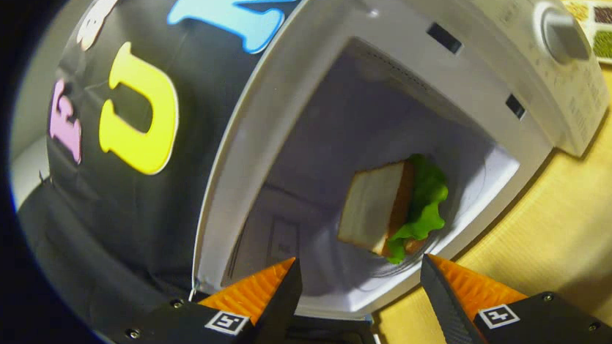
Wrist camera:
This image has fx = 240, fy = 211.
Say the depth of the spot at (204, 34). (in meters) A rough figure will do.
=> 0.36
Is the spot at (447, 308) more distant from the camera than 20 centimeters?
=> No
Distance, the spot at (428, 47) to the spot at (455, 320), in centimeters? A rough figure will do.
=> 15
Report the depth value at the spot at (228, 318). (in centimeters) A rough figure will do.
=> 7
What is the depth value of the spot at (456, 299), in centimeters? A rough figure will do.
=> 8
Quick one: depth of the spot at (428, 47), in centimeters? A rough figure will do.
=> 9
